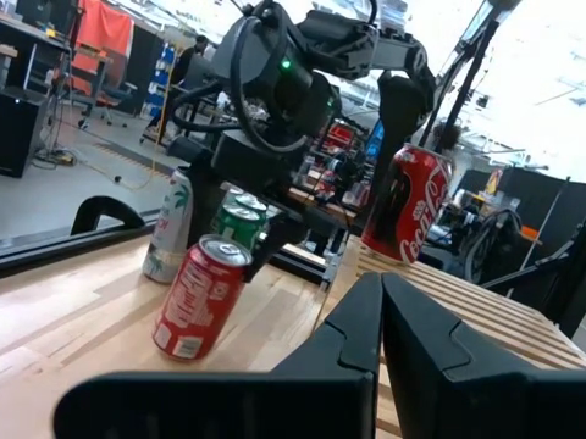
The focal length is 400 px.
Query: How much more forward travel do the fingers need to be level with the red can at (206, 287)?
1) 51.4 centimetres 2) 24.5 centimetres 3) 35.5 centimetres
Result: 2) 24.5 centimetres
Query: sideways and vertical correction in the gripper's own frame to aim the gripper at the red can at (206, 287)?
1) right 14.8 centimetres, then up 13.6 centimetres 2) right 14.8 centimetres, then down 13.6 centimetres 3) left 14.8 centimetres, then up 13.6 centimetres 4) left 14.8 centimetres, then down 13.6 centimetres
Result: 4) left 14.8 centimetres, then down 13.6 centimetres
